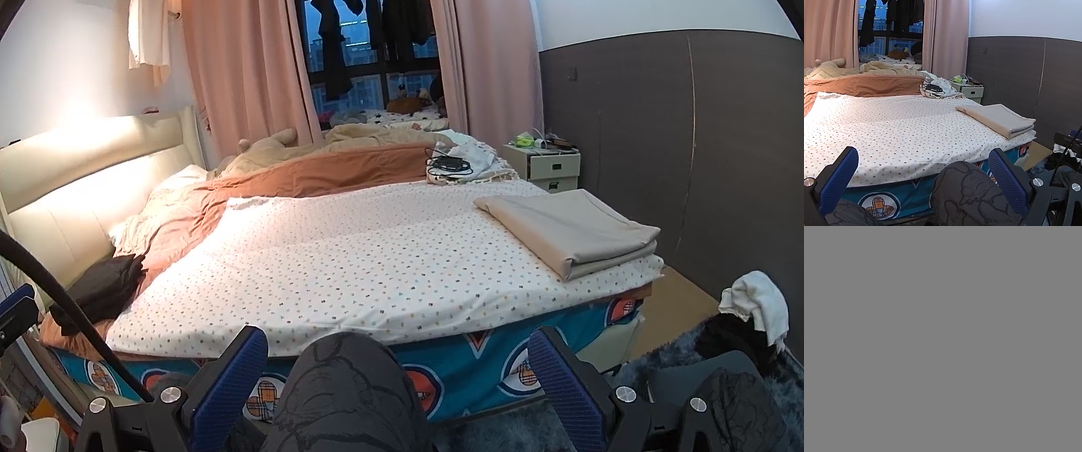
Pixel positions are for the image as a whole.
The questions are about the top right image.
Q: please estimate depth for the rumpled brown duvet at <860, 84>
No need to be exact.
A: 116 cm
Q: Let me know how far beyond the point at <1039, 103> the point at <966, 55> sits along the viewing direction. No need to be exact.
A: 91 cm
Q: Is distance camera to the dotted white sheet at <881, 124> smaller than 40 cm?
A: no
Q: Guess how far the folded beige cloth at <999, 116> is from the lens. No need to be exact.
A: 79 cm
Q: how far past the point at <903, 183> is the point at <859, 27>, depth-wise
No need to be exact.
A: 145 cm
